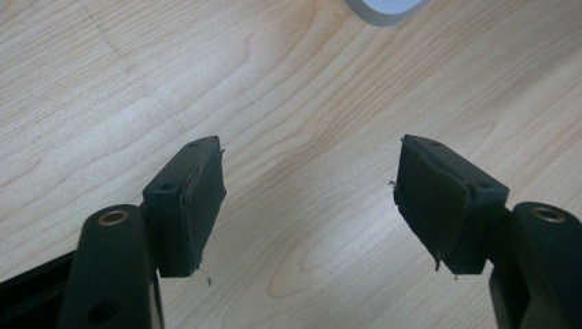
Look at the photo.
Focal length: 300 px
(1) Need the farther of the point at (249, 317) and the point at (148, 244) from the camera.
Solution: The point at (249, 317).
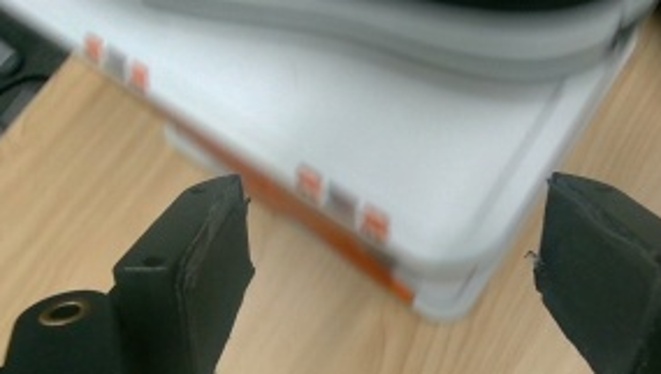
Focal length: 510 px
(2) Need the farther of the point at (539, 31) and the point at (569, 263) from the camera.
Solution: The point at (539, 31).
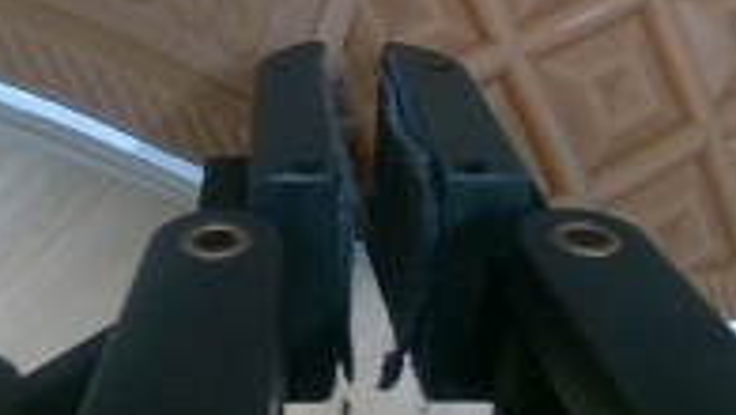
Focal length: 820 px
(3) Need the farther of the point at (594, 5) and the point at (258, 194) from the camera.
Solution: The point at (594, 5).
